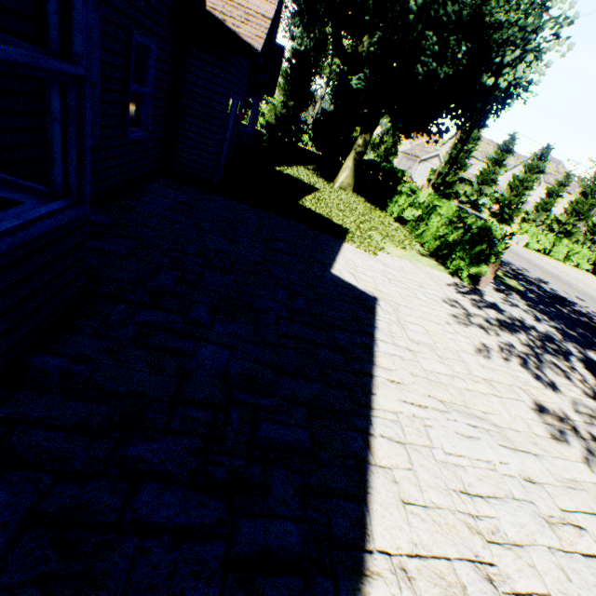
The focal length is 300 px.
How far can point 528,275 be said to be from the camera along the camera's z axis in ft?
49.8

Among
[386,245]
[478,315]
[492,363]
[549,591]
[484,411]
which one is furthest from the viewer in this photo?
[386,245]

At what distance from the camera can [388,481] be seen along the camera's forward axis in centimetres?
259

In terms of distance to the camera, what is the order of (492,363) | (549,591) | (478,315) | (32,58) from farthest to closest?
(478,315), (492,363), (549,591), (32,58)

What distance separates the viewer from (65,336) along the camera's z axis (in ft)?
8.77

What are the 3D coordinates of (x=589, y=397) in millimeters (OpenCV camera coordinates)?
(5356, 1825, 5484)

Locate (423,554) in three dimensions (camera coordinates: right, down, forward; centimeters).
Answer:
(92, 189, 219)

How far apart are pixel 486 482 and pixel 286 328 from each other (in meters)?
2.68

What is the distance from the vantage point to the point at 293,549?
1.94 m

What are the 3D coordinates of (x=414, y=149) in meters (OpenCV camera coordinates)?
(24.65, -31.32, 62.84)

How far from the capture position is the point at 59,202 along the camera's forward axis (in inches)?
99.7

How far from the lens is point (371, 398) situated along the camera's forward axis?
3406 millimetres

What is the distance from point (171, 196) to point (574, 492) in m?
8.05

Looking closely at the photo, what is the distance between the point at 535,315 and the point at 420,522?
29.2 feet

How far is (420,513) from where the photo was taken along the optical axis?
2.45 meters

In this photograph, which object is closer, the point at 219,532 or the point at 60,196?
the point at 219,532

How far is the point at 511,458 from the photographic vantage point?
338cm

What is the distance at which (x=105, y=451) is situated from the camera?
80.0 inches

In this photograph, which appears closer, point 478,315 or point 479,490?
point 479,490

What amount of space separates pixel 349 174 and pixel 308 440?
16382mm

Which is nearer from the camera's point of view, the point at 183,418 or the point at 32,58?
the point at 32,58

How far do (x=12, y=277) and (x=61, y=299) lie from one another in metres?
0.72

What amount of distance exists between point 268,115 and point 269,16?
1624 centimetres
